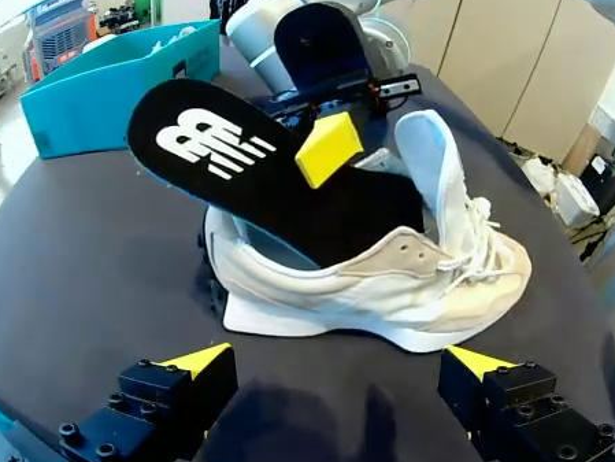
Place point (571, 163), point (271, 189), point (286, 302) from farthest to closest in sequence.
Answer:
point (571, 163)
point (286, 302)
point (271, 189)

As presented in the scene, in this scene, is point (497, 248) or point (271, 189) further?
point (497, 248)

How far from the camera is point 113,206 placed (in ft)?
0.99

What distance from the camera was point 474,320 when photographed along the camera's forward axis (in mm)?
197

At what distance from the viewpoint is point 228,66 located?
647mm

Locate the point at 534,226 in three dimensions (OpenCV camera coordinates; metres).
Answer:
(0.340, -0.009, 0.338)

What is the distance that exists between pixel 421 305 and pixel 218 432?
17.6 cm

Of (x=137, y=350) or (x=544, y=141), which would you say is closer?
(x=137, y=350)

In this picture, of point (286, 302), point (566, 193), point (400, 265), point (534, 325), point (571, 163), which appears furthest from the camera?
point (571, 163)

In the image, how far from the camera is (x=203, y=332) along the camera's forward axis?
216mm

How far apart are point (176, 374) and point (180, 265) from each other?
0.20 meters

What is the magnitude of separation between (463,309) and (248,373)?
0.561ft

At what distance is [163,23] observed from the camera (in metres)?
1.71

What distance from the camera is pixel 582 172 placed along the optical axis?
169.1 cm

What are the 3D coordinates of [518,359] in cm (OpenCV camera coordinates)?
(20.1, 12.6, 20.5)

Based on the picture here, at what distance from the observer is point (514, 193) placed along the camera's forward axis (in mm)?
388

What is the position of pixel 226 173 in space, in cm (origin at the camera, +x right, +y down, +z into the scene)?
(-3.7, -2.6, 12.6)

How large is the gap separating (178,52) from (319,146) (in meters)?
0.40

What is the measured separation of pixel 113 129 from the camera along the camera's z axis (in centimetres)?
35.3

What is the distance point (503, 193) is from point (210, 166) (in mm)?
439

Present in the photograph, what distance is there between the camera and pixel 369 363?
20.8 centimetres

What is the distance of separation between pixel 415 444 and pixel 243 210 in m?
0.20

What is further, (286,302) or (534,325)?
(534,325)
